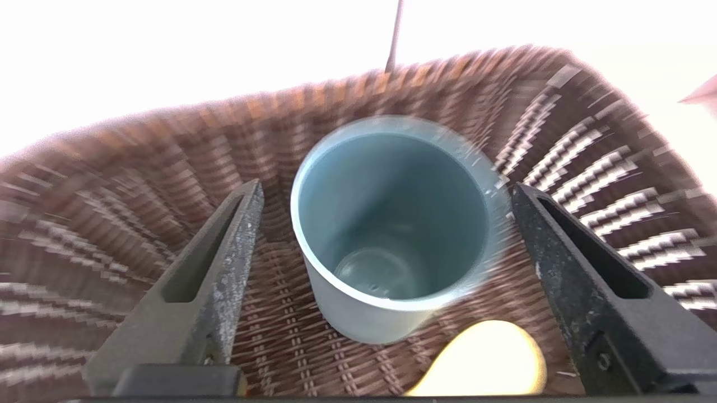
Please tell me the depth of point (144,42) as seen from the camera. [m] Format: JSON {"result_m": 0.139}
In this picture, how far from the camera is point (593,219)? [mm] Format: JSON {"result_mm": 204}
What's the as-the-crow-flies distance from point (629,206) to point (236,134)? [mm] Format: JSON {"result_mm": 202}
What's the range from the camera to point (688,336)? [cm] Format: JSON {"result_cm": 6.9}
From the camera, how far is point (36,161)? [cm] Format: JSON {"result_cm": 15.3}
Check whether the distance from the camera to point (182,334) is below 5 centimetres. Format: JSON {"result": false}
